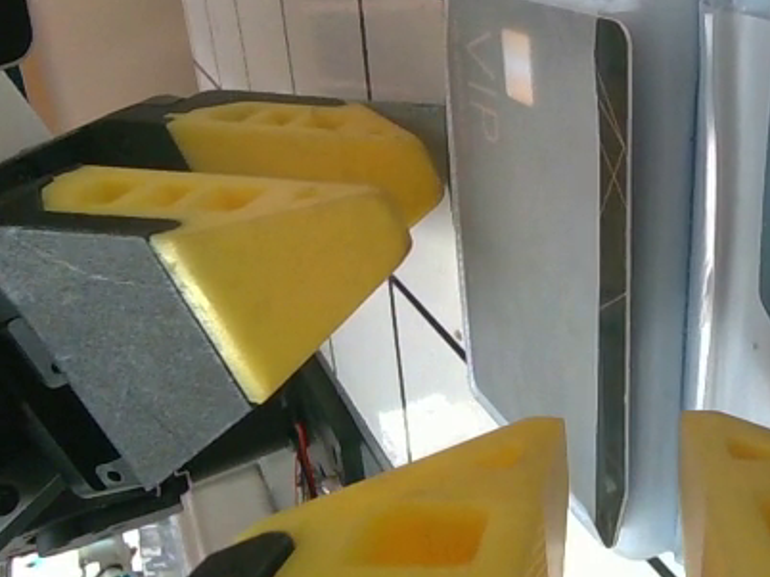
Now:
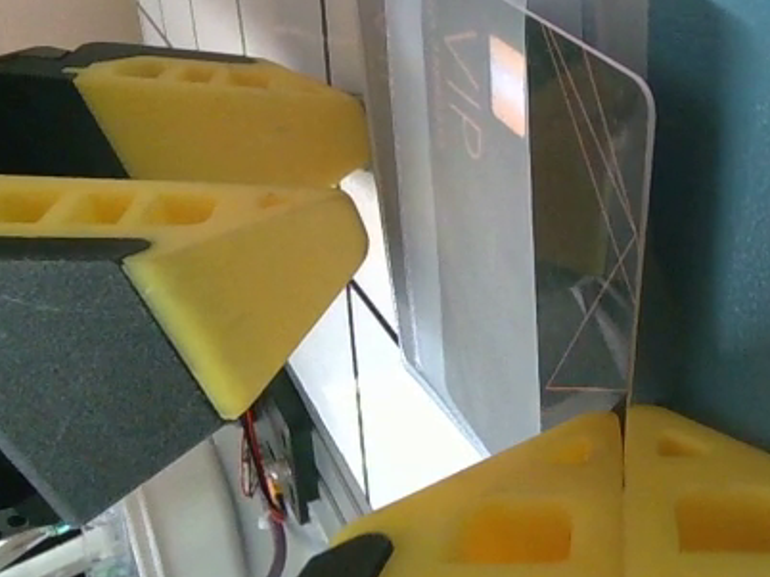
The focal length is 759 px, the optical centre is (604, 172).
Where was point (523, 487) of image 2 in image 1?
on the gripper
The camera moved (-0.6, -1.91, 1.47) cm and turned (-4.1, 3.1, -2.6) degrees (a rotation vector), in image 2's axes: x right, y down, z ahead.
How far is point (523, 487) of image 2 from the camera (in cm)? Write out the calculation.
In image 1: it moves with the camera, so can't triangulate
Depth by eye: about 7.1 cm
